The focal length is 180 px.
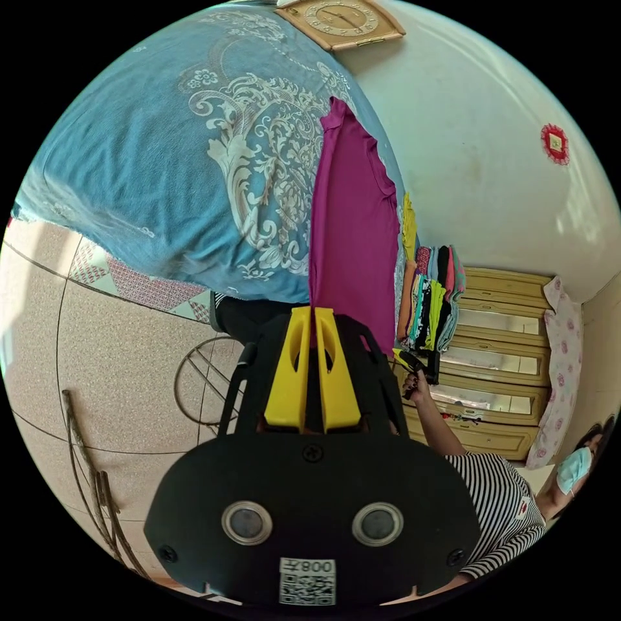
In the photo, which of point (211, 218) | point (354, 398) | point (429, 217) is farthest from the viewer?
point (429, 217)

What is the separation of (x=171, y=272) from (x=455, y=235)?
2.419 meters

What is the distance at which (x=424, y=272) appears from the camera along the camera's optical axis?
64.54 inches

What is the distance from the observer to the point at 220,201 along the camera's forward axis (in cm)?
20.6

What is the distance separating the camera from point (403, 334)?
119.2 cm

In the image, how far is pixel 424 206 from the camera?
53.83 inches

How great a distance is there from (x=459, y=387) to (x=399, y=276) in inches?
74.65

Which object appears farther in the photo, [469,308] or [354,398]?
[469,308]

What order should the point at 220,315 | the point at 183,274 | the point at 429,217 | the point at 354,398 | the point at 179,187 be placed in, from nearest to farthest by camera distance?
the point at 354,398, the point at 179,187, the point at 183,274, the point at 220,315, the point at 429,217

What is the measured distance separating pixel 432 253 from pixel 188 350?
7.673ft

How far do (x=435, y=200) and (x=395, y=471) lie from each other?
77.98 inches

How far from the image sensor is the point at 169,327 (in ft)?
2.512

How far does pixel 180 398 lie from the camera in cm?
82.8

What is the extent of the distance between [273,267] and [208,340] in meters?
0.844

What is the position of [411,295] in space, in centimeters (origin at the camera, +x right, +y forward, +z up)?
(70.8, 118.3, 15.0)

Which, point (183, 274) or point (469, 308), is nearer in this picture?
point (183, 274)

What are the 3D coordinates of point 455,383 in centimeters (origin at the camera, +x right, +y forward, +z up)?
(184.2, 181.5, -85.1)

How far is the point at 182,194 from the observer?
6.51 inches

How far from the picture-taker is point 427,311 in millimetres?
1128

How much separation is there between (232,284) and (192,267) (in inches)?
4.06

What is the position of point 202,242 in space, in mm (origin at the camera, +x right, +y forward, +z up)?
(-165, 232, 112)

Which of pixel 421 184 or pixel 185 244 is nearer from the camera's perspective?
pixel 185 244

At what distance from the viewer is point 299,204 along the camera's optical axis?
1.091 feet
